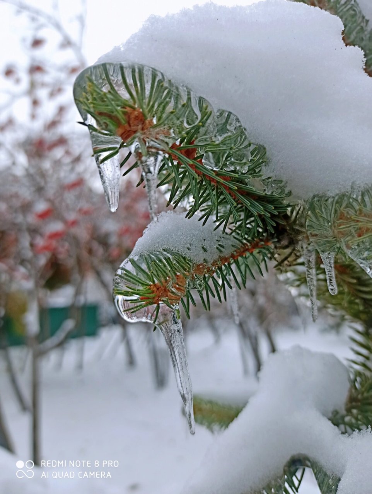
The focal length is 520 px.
Query: What's the distance from my viewpoint to the ice-covered pine branch at x=183, y=264?
A: 8.5 inches
B: 4.1 inches
C: 2.8 inches
D: 5.9 inches
Result: A: 8.5 inches
Query: Need to know how long the ice-covered pine branch at x=183, y=264 is before moving on.
A: 1.4 inches
B: 2.7 inches
C: 10.0 inches
D: 5.2 inches
Result: B: 2.7 inches
Query: What depth would a depth sensor at the camera report for the snow cap on branch at x=183, y=238?
A: 4.0 inches
B: 2.7 inches
C: 6.0 inches
D: 8.9 inches
Result: D: 8.9 inches
